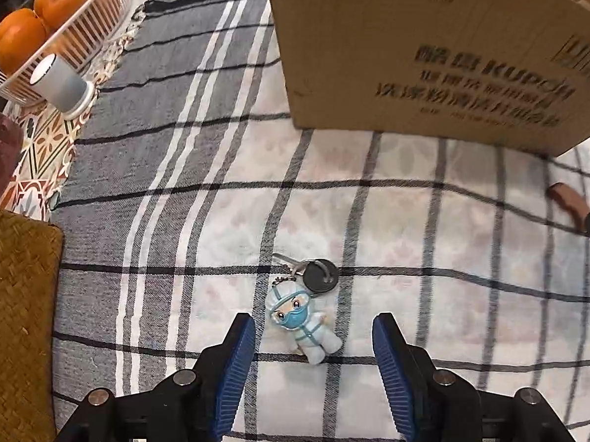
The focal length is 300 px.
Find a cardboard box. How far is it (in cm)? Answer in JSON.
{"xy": [455, 23], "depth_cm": 9.4}
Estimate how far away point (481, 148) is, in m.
0.201
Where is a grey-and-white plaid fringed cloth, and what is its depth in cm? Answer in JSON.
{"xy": [194, 176], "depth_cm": 20.5}
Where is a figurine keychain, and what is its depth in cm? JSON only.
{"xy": [288, 304], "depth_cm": 16.3}
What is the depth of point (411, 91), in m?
0.150
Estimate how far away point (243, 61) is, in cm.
22.4
